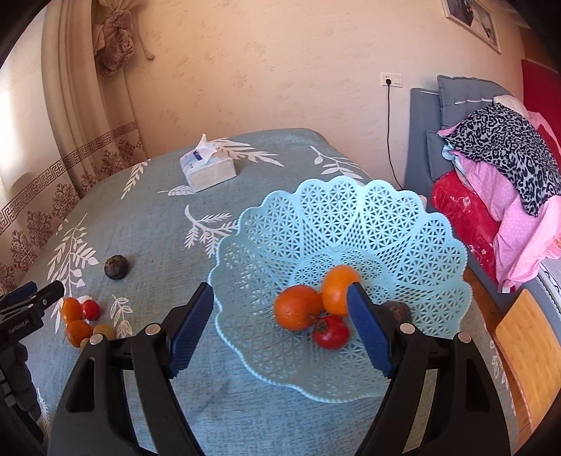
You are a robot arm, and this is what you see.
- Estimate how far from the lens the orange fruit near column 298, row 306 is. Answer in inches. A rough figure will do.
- 6 inches
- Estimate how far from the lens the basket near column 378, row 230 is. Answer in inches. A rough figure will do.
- 9 inches
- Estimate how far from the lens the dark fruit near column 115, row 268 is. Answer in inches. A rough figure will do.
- 9 inches
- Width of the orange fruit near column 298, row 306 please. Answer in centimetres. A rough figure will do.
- 4 centimetres
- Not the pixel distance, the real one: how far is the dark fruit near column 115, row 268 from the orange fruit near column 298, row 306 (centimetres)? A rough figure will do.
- 25 centimetres
